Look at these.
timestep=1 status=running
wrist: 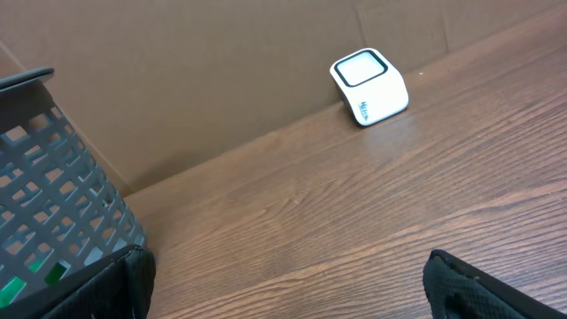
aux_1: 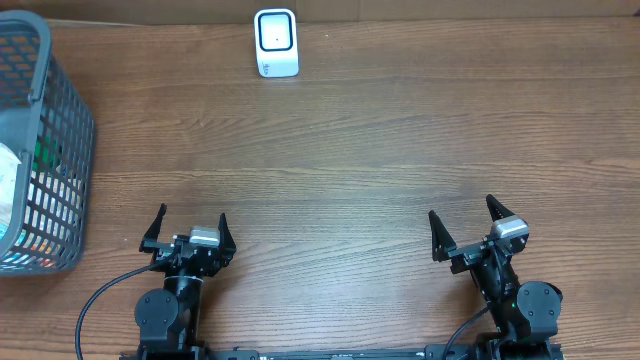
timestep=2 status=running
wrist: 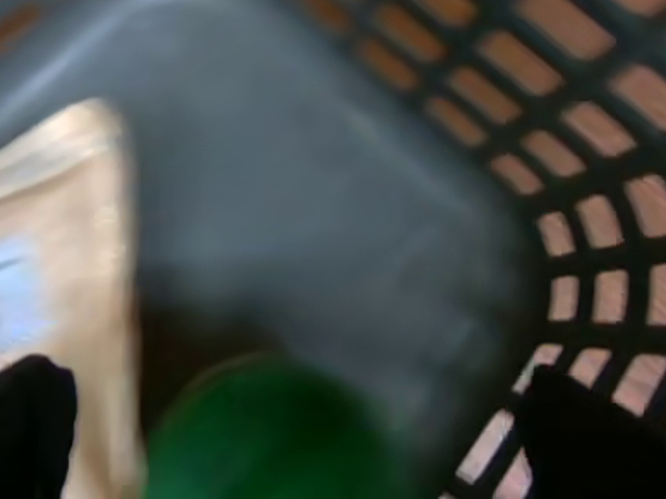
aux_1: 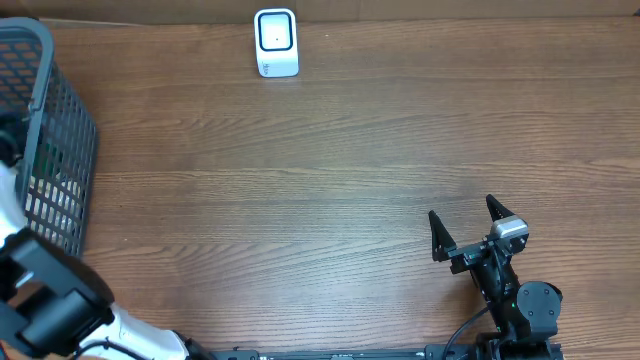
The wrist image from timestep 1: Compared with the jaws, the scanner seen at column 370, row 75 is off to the right.
